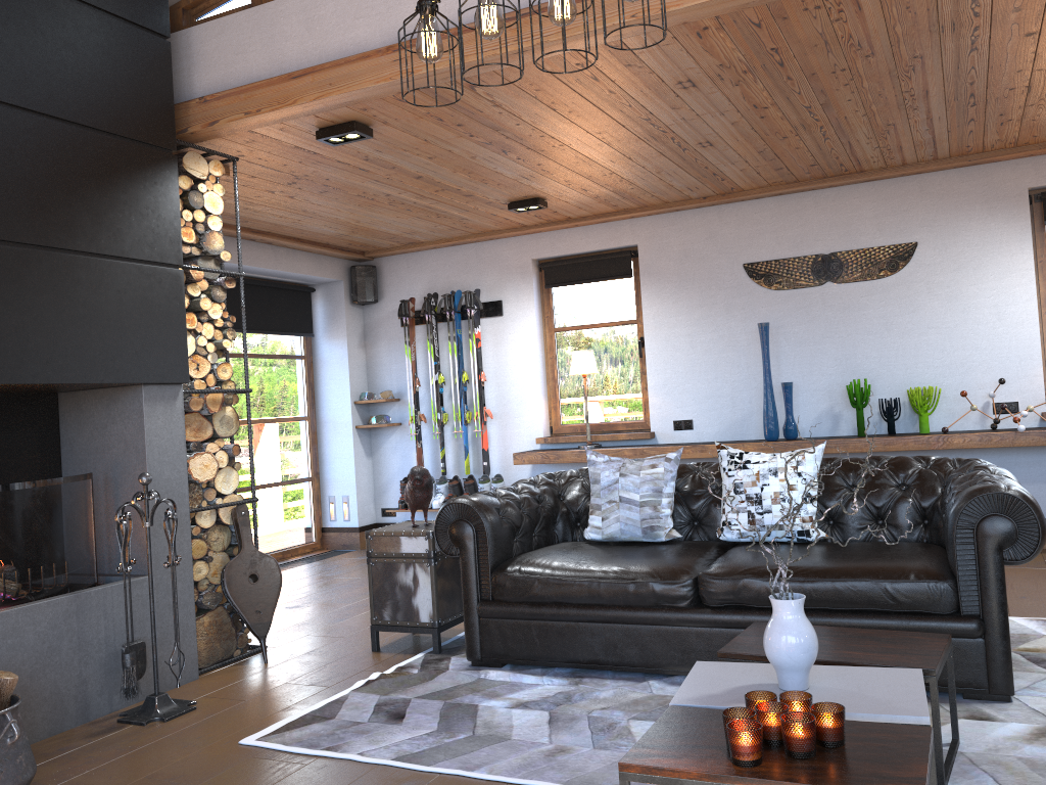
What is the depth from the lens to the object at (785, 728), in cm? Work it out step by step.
Opposite edges: (724, 728), (844, 728)
True size parallel to the image plane ≈ 28.0 cm
Size in pixels = 844 - 724 = 120 px
Focal length ≈ 910 px
Distance from the camera = focal length · true size / size in pixels = 910 · 28.0 / 120 = 212.3 cm
